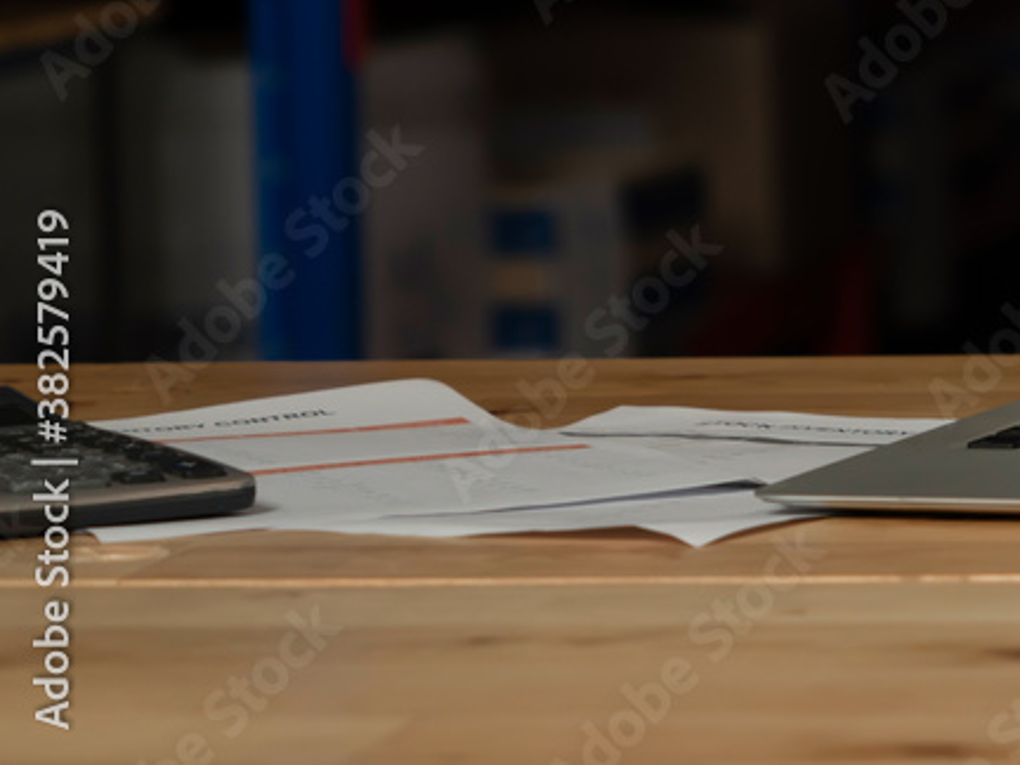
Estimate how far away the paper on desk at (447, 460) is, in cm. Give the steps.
Opposite edges: (105, 530), (649, 522)
Actual size ≈ 16.7 cm
Apparent size = √((649 − 105)² + (530 − 522)²) = 544 px
Focal length ≈ 5520 px
Depth = focal length × actual size ÷ apparent size = 5520 × 16.7 ÷ 544 = 169.5 cm
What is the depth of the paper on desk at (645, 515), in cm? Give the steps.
Opposite edges: (345, 534), (758, 497)
Actual size ≈ 12.1 cm
Apparent size = √((758 − 345)² + (534 − 497)²) = 415 px
Depth = focal length × actual size ÷ apparent size = 5520 × 12.1 ÷ 415 = 160.9 cm
